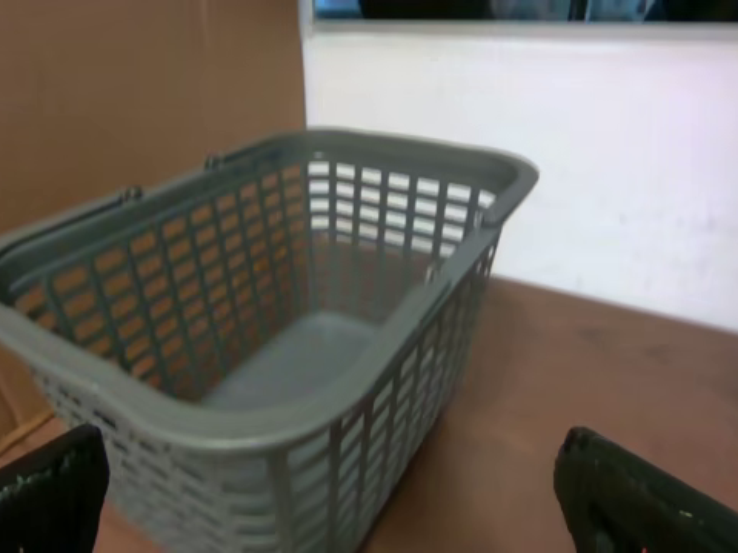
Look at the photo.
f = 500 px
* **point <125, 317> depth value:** 42.3 cm
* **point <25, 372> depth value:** 51.3 cm
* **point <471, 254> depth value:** 33.2 cm
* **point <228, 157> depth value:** 50.2 cm
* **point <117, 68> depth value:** 52.5 cm
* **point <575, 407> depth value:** 59.4 cm
